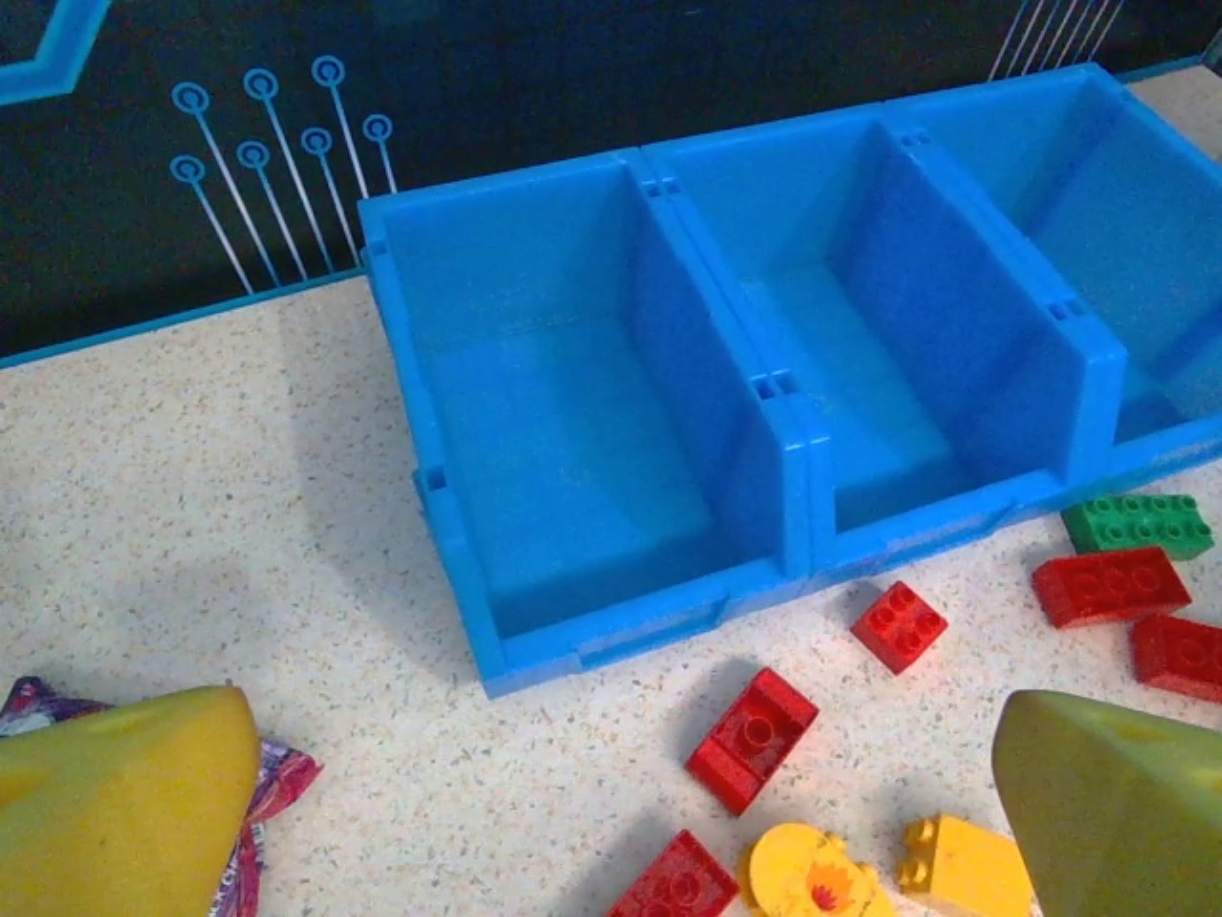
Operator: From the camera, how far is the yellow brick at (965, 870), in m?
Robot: Approx. 0.295 metres
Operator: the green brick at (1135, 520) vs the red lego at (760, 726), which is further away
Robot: The green brick
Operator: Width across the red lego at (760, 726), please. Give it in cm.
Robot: Approx. 3.3 centimetres
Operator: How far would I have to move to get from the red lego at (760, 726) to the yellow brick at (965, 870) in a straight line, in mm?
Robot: Approx. 95 millimetres
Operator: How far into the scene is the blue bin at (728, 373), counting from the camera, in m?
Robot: Approx. 0.337 metres
